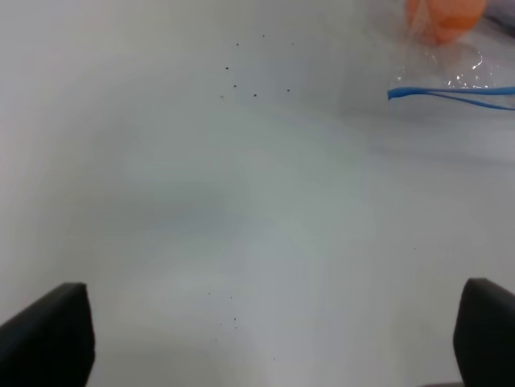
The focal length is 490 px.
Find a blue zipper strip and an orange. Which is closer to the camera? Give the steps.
Blue zipper strip: at (399, 92), depth: about 48.5 cm
Orange: at (442, 20), depth: about 54.4 cm
Comparison: 48.5 < 54.4
Closer: blue zipper strip
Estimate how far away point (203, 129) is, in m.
0.457
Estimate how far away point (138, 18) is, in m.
0.553
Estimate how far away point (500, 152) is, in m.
0.438
